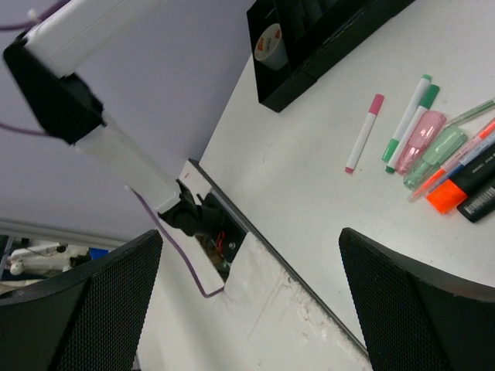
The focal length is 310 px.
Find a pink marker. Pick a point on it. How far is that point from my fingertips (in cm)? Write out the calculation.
Where the fingertips would meet: at (250, 226), depth ≈ 14.9 cm
Pink marker: at (375, 107), depth ≈ 44.0 cm
Ahead = object depth - fingertip depth = 44.0 - 14.9 = 29.1 cm
Right of the fingertips ≈ 17.9 cm
Down from the fingertips ≈ -13.8 cm
Straight-line distance = √(ahead² + right² + down²) = √(29.1² + 17.9² + (-13.8)²) = 36.8 cm
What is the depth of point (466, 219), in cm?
32.1
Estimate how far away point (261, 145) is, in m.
0.643
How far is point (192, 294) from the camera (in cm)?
68.7
